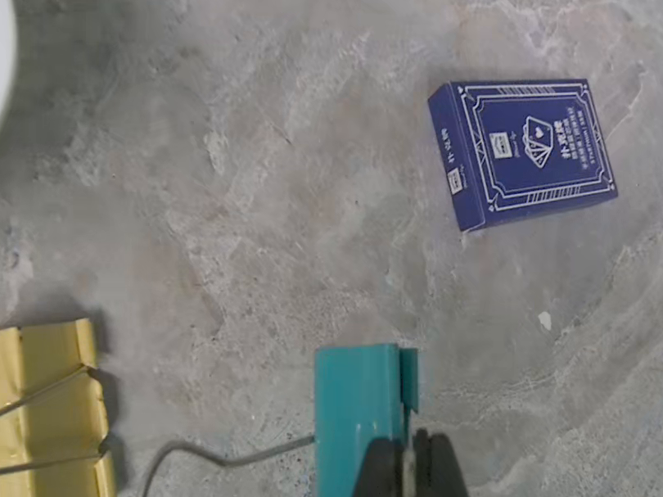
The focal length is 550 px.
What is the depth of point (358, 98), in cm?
24.0
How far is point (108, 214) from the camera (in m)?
0.177
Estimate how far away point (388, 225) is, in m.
0.232
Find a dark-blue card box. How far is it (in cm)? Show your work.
Position in the image: (525, 155)
Edges: (508, 81), (538, 214)
Size in pixels = sqrt((538 - 508)**2 + (214 - 81)**2) = 136 px
True size ~ 6.2 cm
Depth = focal length * true size / size in pixels = 550 * 6.2 / 136 = 25.1 cm
